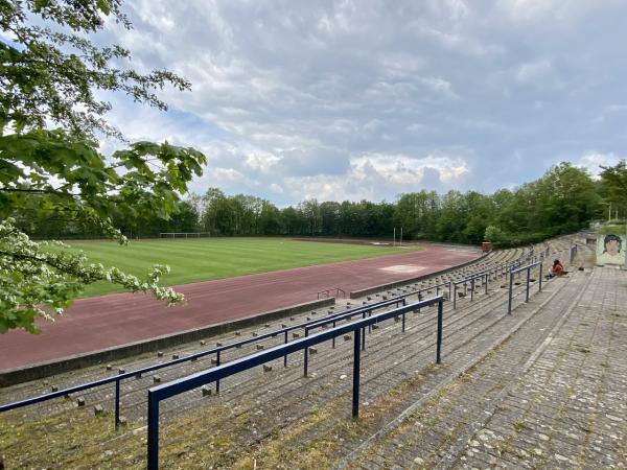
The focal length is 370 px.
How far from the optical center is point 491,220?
77.8 meters

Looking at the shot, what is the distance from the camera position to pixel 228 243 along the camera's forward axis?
6581cm

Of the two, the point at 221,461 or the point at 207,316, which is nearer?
the point at 221,461

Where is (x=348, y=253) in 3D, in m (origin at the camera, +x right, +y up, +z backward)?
(4.83, -2.52, -51.50)

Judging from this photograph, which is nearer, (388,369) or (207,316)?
(388,369)

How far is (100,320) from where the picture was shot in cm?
1567

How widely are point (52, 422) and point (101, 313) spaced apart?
1189 cm

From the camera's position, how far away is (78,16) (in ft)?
11.8

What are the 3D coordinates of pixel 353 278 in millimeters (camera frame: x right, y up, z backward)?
(3179, -3427, -29500)

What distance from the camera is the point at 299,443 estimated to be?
3559 mm

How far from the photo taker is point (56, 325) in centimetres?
1469

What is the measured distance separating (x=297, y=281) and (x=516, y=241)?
4548 centimetres

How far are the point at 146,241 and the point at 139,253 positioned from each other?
25.4 meters

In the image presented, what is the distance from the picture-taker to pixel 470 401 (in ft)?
15.0

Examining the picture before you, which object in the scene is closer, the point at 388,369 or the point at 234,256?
the point at 388,369

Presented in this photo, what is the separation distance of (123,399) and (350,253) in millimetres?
45246

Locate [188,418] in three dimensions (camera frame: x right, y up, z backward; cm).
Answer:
(-152, -223, -454)

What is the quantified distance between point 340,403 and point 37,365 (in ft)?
28.6

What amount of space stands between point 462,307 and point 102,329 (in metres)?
13.2

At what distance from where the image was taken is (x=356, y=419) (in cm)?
404

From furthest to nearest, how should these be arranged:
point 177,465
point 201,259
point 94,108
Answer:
point 201,259 > point 94,108 > point 177,465

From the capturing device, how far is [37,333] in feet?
8.98

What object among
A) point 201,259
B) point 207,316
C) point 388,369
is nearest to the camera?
point 388,369
